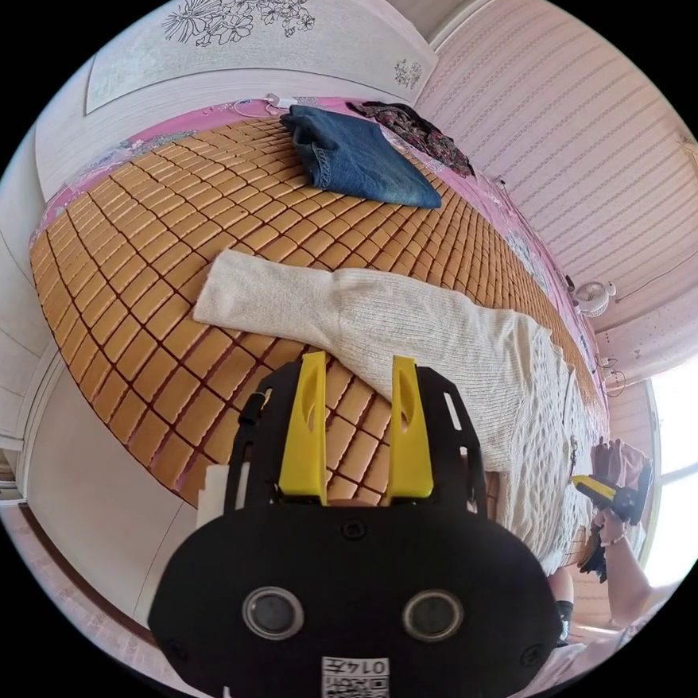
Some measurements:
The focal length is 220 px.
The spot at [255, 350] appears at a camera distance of seventeen centimetres.
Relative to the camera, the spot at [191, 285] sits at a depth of seventeen centimetres.
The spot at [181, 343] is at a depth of fifteen centimetres.
